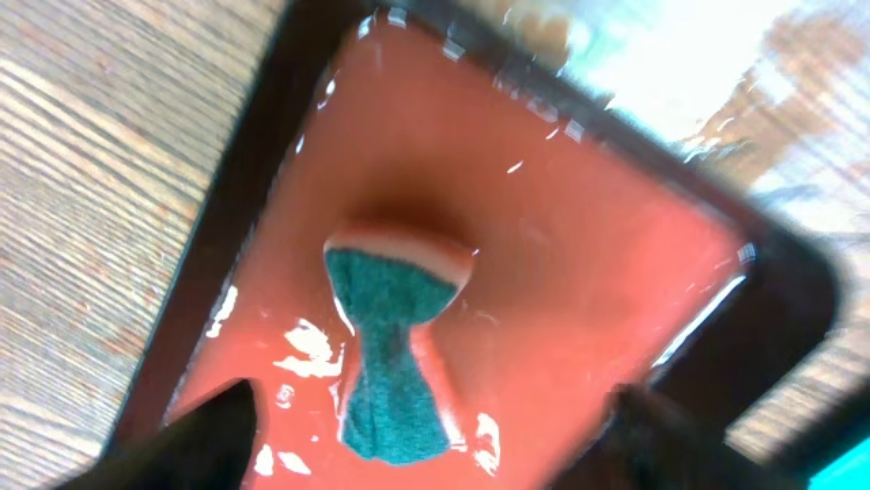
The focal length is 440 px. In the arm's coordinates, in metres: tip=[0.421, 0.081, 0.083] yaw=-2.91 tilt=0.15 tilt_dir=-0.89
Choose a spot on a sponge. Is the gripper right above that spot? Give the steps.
Sponge: pixel (397, 267)
Going straight down, the gripper lands at: (445, 289)
Offset right in the picture ≈ -0.016 m
Offset up in the picture ≈ 0.007 m
Picture right, in the arm's axes = (cos(yaw), sin(yaw)) = (cos(-2.91), sin(-2.91)) = (-0.973, -0.230)
Picture up, in the arm's axes = (-sin(yaw), cos(yaw)) = (0.230, -0.973)
Move = offset right × picture right + offset up × picture up = -0.016 × (-0.973, -0.230) + 0.007 × (0.230, -0.973) = (0.017, -0.003) m
Goal = tip + move = (0.421, 0.081) + (0.017, -0.003) = (0.438, 0.078) m
Length of the move = √(0.017² + (-0.003)²) = 0.017 m
Lined up (within 0.02 m)? 0.017 < 0.02, so yes
